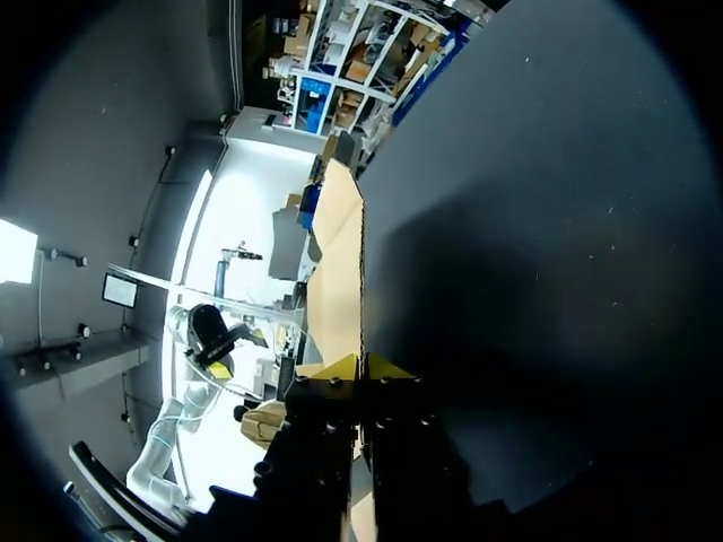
Q: Check the photo: how much farther is the spot at pixel column 329, row 145 than the spot at pixel column 197, row 329?
A: Approximately 1.81 meters.
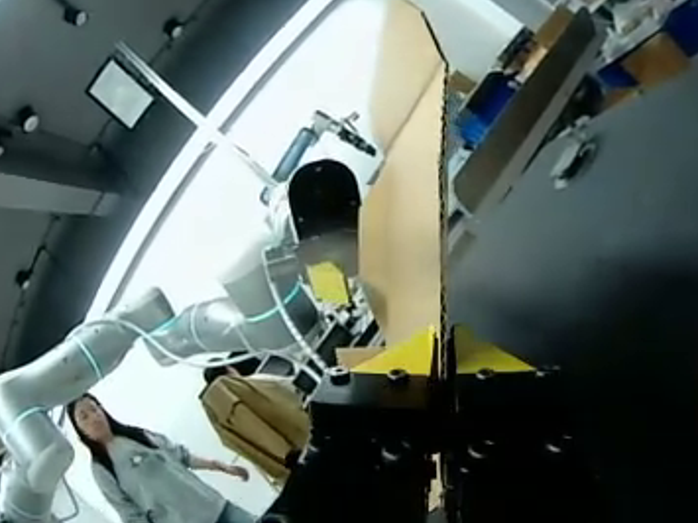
Q: Check the photo: how much farther is the spot at pixel column 140, row 26 than the spot at pixel column 553, row 252?
A: Approximately 2.33 meters.
